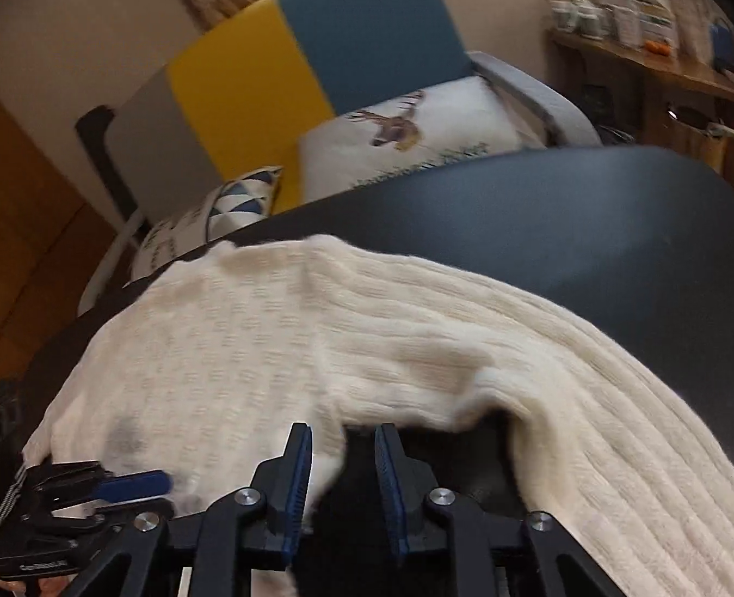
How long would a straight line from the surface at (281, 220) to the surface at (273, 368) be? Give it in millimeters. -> 217 millimeters
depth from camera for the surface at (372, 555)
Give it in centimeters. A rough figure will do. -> 14 centimeters
